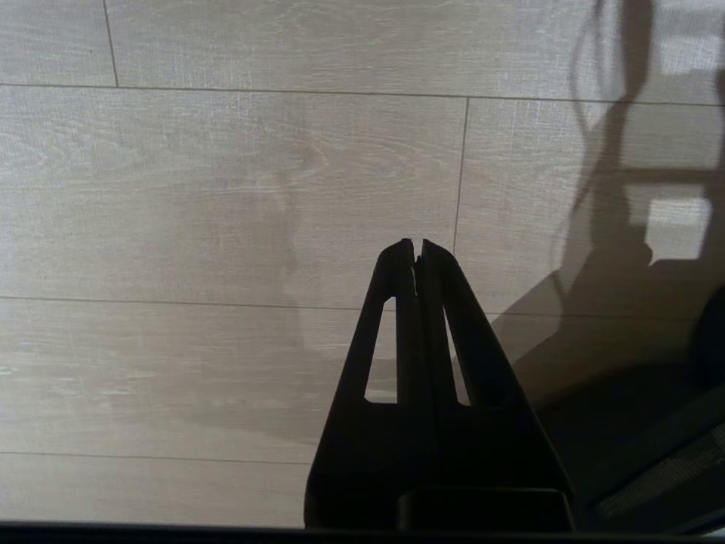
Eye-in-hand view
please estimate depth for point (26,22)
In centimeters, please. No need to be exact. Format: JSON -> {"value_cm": 39}
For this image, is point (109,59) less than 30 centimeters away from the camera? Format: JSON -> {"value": false}
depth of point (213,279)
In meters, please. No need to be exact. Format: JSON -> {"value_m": 0.47}
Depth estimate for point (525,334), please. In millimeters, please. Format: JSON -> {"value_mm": 476}
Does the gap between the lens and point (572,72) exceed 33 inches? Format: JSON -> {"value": false}
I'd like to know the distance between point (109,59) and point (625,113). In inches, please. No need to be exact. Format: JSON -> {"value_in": 16}
